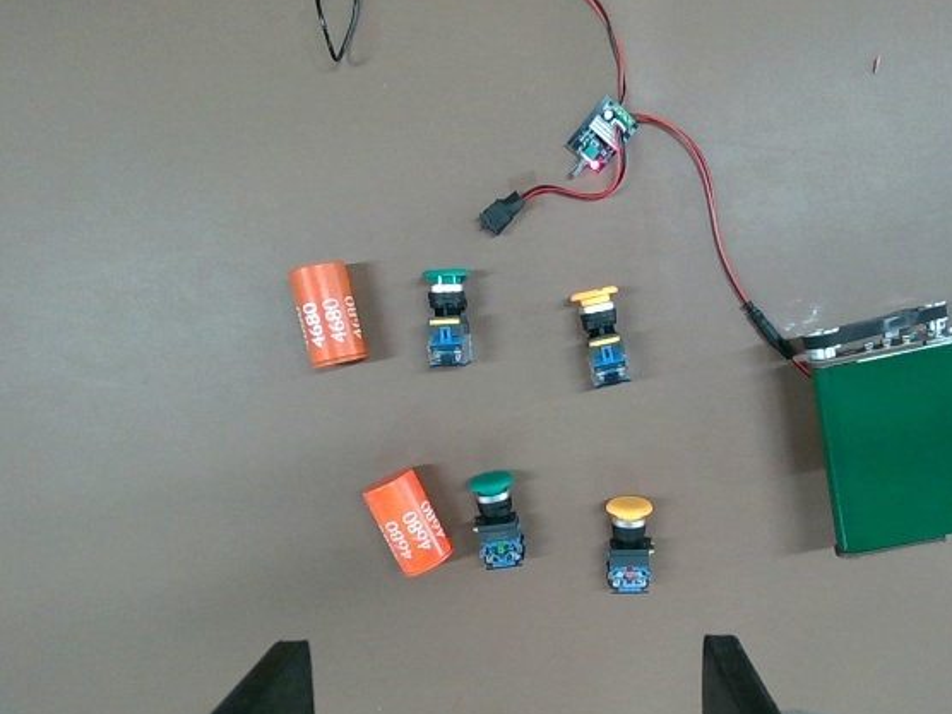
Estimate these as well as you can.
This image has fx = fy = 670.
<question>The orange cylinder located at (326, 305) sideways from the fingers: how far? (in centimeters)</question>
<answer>left: 16.9 cm</answer>
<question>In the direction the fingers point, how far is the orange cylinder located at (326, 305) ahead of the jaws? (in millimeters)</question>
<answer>366 mm</answer>
